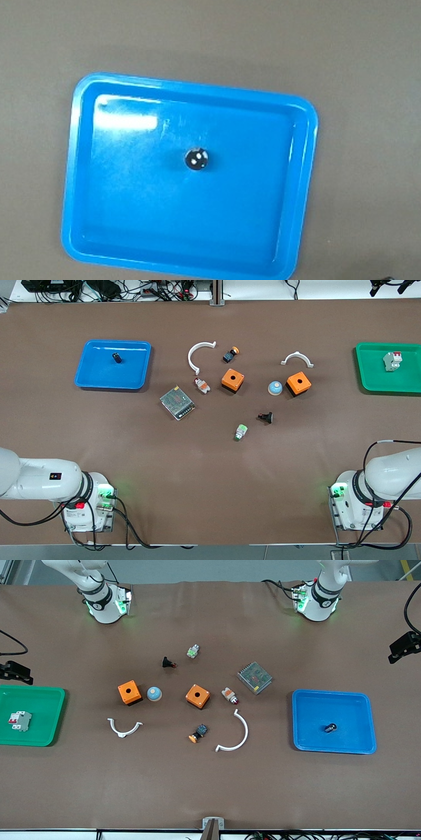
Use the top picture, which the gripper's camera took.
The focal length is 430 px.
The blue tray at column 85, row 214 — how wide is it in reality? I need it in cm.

33.7 centimeters

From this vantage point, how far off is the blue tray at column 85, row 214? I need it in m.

0.631 meters

